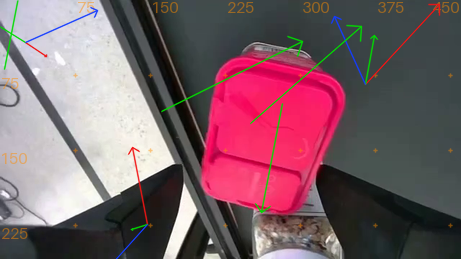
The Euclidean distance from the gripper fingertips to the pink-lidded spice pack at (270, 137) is 0.031 meters.
